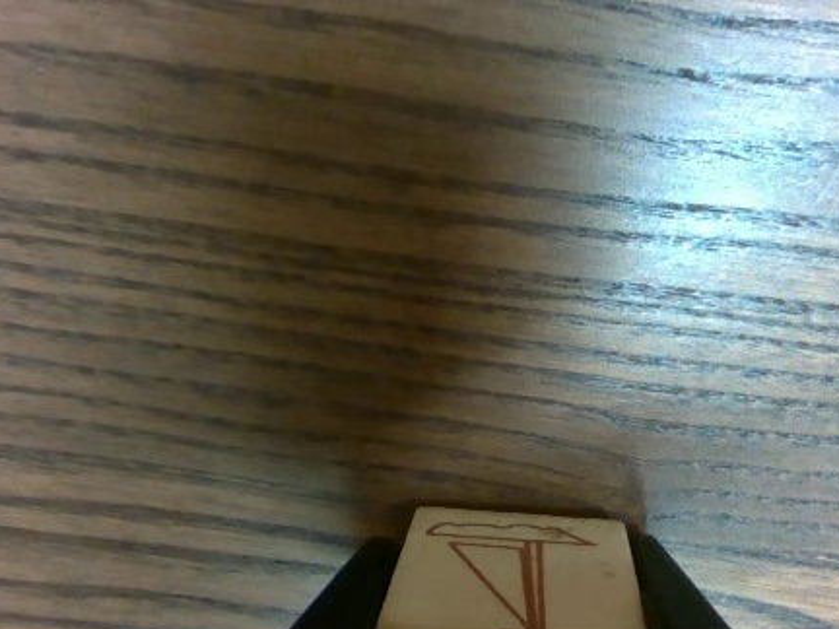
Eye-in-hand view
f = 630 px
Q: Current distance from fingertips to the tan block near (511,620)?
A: Around 2.2 cm to the tan block near (511,620).
